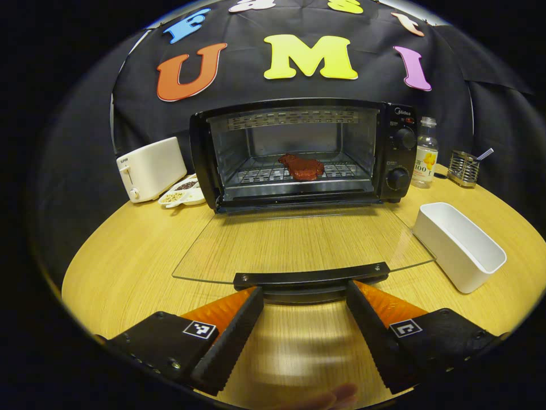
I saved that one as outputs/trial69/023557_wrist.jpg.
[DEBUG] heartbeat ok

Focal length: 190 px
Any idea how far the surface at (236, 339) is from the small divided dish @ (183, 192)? Approx. 412 millimeters.
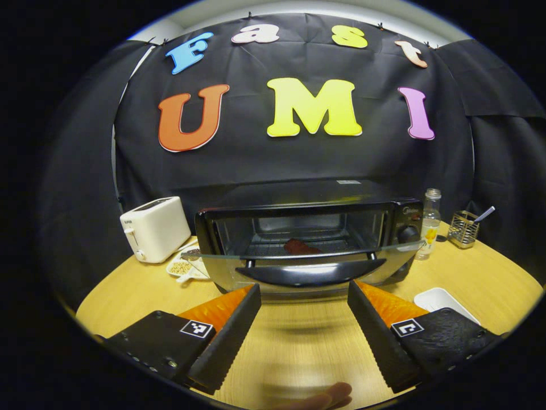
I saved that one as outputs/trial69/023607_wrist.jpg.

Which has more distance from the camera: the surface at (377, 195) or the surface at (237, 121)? The surface at (237, 121).
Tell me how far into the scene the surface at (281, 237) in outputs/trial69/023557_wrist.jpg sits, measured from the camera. Approx. 246 millimeters.
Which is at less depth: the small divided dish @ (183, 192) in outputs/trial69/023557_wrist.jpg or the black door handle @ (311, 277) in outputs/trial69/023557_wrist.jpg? The black door handle.
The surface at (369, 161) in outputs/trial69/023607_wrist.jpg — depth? Approx. 561 millimeters.
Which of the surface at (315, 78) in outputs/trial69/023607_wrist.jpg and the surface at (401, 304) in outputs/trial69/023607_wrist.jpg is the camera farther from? The surface at (315, 78) in outputs/trial69/023607_wrist.jpg.
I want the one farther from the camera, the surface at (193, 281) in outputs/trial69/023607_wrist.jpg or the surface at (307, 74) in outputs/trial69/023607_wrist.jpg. The surface at (307, 74) in outputs/trial69/023607_wrist.jpg.
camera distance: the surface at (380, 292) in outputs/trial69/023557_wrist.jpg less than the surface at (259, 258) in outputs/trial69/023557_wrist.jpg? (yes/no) Yes.
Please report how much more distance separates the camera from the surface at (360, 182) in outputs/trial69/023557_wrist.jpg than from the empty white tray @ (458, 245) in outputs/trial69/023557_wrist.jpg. Approx. 154 millimeters.
